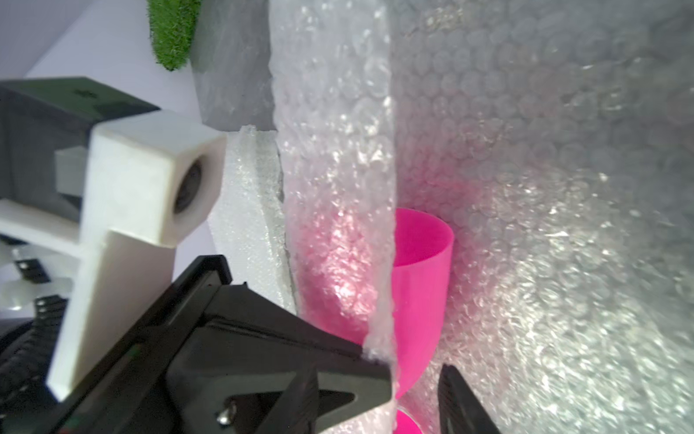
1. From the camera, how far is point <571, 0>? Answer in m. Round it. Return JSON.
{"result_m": 0.10}
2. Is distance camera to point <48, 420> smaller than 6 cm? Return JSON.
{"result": false}
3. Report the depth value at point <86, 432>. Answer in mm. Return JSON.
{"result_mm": 86}
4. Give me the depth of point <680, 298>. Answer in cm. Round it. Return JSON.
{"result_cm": 9}
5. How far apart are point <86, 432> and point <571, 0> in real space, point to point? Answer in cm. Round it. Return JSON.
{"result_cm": 20}
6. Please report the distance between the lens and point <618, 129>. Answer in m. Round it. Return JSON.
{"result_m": 0.10}
